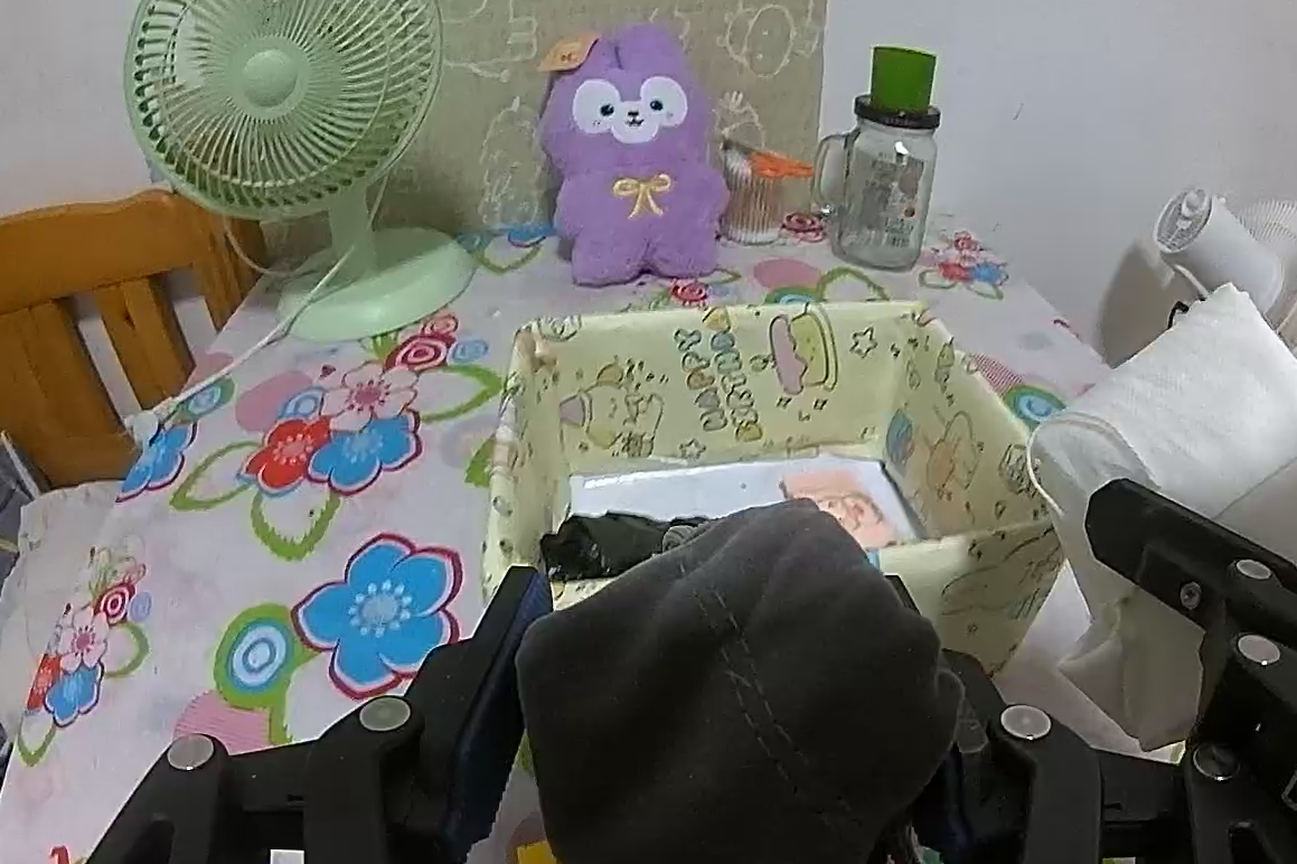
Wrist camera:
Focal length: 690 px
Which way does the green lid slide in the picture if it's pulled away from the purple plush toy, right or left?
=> right
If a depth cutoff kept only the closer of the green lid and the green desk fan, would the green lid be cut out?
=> yes
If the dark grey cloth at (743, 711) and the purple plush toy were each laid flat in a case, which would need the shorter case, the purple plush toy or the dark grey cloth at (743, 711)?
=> the dark grey cloth
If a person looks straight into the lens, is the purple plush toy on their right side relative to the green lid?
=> yes
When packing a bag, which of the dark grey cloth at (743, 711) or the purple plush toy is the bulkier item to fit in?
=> the purple plush toy
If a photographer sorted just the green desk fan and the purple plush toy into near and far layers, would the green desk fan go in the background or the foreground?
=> the foreground
